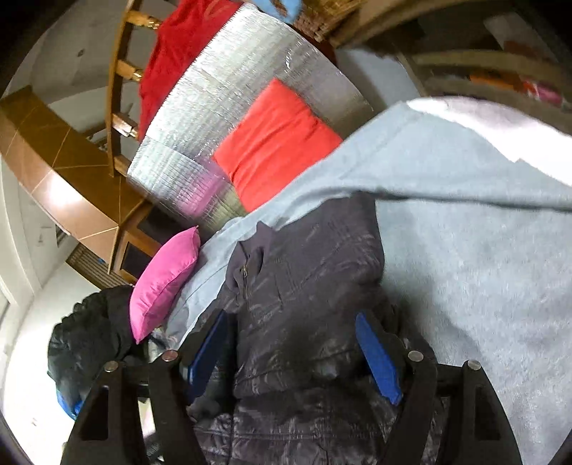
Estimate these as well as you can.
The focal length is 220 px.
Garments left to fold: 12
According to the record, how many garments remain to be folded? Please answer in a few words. 12 garments
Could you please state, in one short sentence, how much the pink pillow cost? The price of the pink pillow cannot be determined from the photo.
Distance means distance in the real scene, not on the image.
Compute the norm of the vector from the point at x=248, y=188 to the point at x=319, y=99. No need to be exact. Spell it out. four hundred nine millimetres
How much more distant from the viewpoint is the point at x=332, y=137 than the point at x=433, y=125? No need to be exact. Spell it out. three hundred millimetres
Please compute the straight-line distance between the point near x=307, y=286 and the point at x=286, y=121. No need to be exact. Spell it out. five hundred forty-nine millimetres
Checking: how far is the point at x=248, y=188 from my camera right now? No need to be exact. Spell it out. six hundred eighty-three millimetres
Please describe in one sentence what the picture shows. A gripper with blue fingertips is positioned over a dark garment on a bed with a grey-blue sheet, with a red pillow and a pink pillow nearby.
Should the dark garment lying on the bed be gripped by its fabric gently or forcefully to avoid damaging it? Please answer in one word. Gently
